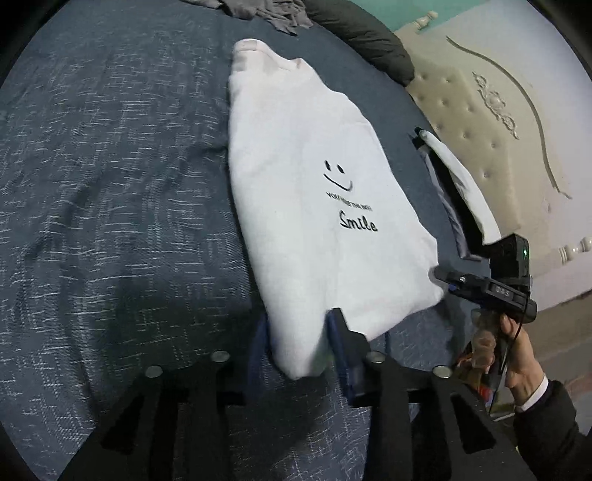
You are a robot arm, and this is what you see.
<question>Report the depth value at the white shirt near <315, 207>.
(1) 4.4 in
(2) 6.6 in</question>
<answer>2</answer>
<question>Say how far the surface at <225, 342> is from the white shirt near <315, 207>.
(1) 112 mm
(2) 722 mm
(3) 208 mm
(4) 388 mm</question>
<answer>1</answer>
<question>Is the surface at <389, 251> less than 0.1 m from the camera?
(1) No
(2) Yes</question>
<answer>1</answer>
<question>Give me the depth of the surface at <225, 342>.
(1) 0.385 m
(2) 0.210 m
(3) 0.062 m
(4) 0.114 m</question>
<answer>4</answer>
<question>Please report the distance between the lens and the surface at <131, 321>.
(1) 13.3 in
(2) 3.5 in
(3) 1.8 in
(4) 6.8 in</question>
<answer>2</answer>
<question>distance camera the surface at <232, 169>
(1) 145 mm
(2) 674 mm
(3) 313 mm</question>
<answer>1</answer>
